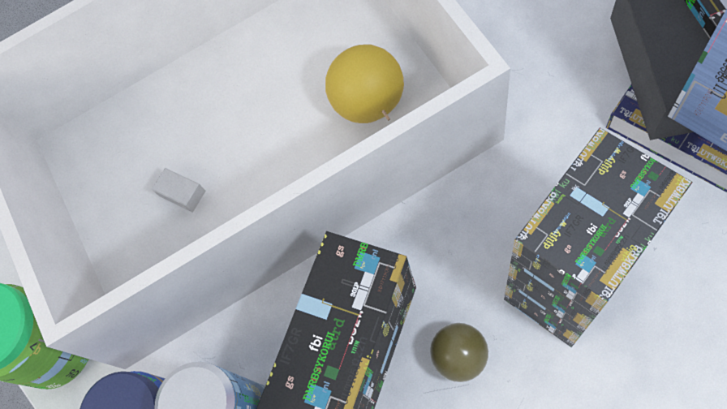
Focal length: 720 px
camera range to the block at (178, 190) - 63 cm
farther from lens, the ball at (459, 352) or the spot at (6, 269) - the spot at (6, 269)
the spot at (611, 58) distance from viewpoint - 64 cm
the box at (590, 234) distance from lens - 42 cm
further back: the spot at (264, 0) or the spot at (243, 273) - the spot at (264, 0)
